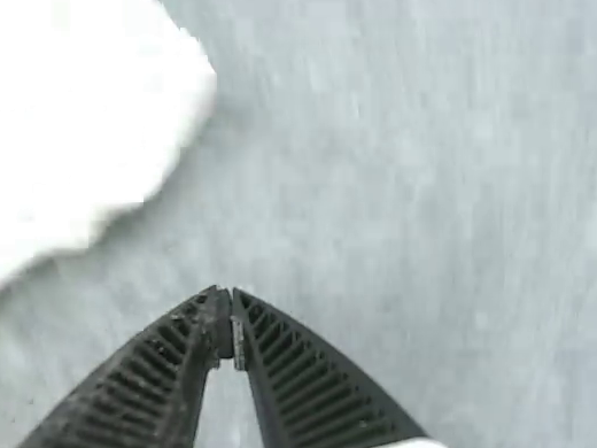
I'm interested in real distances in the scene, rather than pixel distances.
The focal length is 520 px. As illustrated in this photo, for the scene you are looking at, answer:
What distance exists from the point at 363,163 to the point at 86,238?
0.342ft

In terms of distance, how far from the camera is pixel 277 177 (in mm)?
191

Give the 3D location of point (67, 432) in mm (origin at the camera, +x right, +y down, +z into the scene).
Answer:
(-37, 34, 82)

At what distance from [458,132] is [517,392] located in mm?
118

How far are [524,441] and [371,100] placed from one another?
0.168 meters

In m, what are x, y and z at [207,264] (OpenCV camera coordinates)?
(-0.033, 0.015, 0.185)

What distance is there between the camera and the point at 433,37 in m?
0.208

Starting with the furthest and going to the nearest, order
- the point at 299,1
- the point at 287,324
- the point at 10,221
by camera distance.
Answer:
the point at 299,1, the point at 10,221, the point at 287,324

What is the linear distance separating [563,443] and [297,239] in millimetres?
165

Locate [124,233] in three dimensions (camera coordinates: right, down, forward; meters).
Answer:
(-0.059, 0.003, 0.174)

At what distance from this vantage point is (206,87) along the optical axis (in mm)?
180

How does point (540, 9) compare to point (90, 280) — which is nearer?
point (90, 280)

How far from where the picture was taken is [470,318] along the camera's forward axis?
0.740 feet

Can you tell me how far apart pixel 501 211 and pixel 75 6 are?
180 millimetres

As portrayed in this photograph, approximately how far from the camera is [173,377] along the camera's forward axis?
0.328ft

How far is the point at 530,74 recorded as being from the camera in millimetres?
225

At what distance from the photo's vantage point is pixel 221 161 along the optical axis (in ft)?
0.602

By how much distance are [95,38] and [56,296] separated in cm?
8.5

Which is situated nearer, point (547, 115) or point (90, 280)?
point (90, 280)

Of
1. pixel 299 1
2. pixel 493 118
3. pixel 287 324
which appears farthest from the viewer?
pixel 493 118

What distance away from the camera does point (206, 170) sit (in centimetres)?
18.2

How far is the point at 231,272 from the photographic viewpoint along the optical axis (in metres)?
0.188

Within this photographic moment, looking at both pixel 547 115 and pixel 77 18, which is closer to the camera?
pixel 77 18
